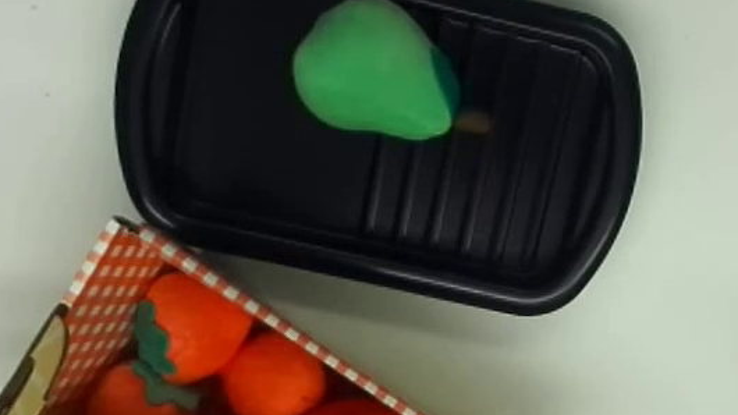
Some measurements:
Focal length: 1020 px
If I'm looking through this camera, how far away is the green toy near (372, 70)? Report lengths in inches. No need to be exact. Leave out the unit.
19
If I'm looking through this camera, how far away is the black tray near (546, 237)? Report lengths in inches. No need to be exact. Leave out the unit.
21
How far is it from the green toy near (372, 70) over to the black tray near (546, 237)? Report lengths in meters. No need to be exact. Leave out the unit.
0.13
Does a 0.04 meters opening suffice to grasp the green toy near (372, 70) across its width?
no
